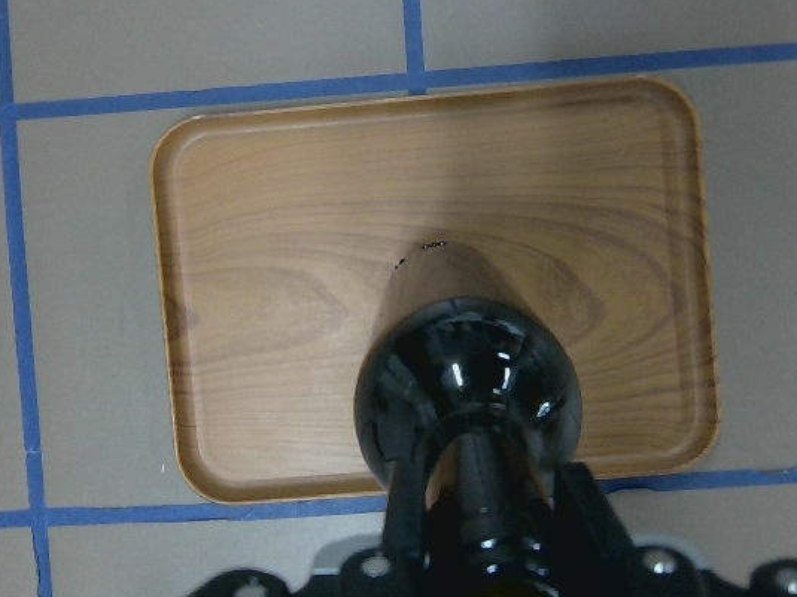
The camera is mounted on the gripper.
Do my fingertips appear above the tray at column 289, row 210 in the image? no
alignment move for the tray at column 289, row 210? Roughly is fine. left by 4 inches / up by 2 inches
